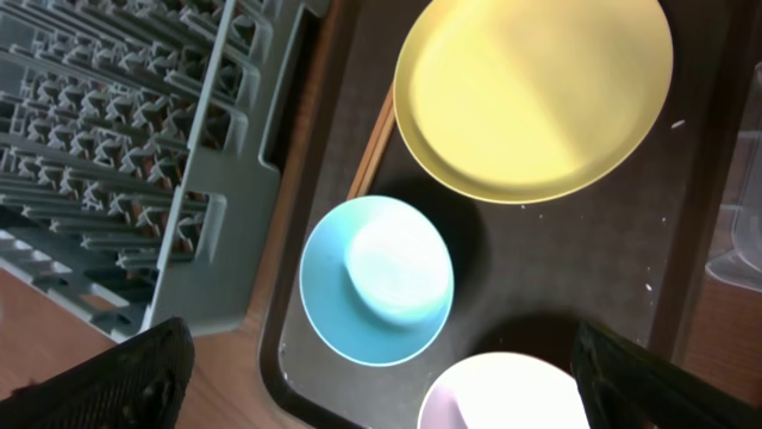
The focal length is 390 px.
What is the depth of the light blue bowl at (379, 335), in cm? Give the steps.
Actual size: about 12.0 cm
Edges: (376, 196), (376, 366)
Size in the image = 366 - 196 = 170 px
Distance = focal length * actual size / size in the image = 390 * 12.0 / 170 = 27.5 cm
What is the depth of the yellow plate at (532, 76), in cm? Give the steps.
Actual size: about 18.1 cm
Edges: (394, 101), (663, 101)
Size in the image = 663 - 394 = 269 px
Distance = focal length * actual size / size in the image = 390 * 18.1 / 269 = 26.2 cm
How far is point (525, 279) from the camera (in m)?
0.28
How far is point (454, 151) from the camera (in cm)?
30.3
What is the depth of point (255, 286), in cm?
37.7
